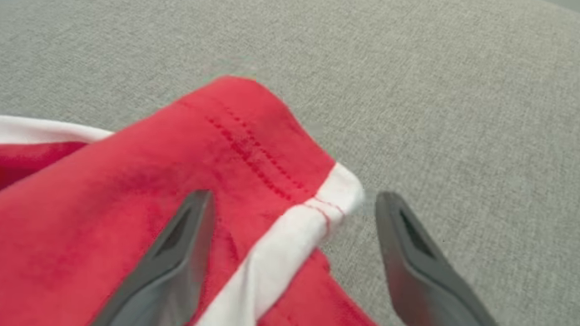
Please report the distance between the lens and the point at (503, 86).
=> 9.0 inches
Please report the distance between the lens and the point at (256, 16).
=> 10.2 inches
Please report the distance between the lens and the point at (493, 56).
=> 9.7 inches
